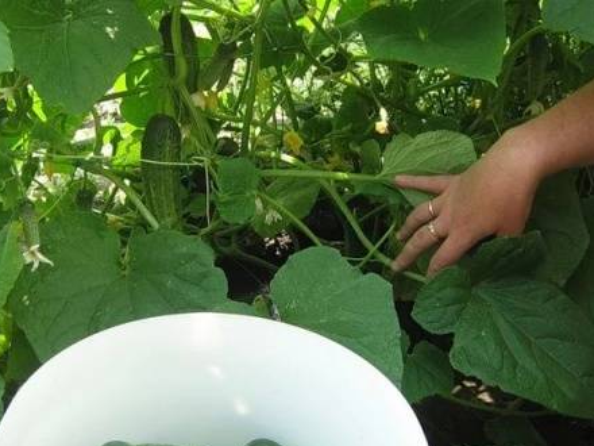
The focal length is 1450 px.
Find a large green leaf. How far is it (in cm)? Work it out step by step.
Location: (111, 280)
Edges: (11, 296), (219, 269)
Size in pixels = sqrt((219 - 11)^2 + (296 - 269)^2) = 210 px
Real size: about 18.1 cm
Distance from the camera = focal length * real size / size in pixels = 1450 * 18.1 / 210 = 125.0 cm
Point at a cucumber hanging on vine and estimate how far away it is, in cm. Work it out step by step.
Location: (162, 169)
Edges: (159, 114), (166, 227)
Size in pixels = sqrt((166 - 159)^2 + (227 - 114)^2) = 113 px
Real size: about 10.6 cm
Distance from the camera = focal length * real size / size in pixels = 1450 * 10.6 / 113 = 136.0 cm
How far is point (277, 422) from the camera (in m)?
1.204
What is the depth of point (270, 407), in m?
1.201
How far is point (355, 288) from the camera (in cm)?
120.3
